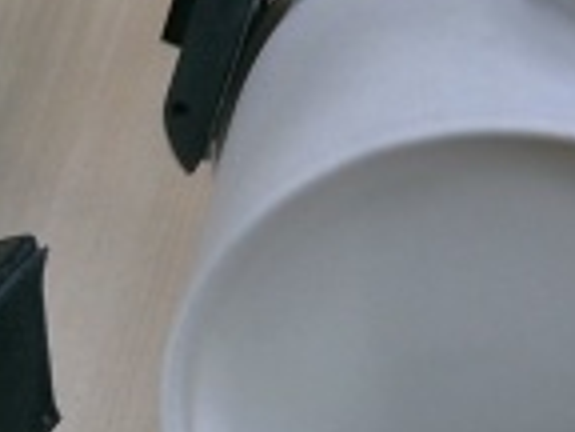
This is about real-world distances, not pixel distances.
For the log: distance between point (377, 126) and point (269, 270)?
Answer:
about 1.4 cm
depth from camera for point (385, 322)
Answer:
about 7.1 cm
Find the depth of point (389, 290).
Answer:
about 7.0 cm
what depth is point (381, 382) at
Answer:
about 7.3 cm
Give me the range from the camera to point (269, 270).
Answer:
about 6.9 cm
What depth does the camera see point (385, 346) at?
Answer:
about 7.2 cm
